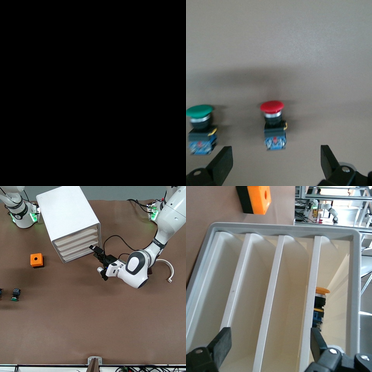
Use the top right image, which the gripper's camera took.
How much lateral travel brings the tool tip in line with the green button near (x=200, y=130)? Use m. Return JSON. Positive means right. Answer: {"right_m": -0.133}
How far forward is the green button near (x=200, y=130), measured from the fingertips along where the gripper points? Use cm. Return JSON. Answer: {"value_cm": 8.6}
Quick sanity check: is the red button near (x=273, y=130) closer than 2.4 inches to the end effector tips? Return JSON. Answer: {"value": false}
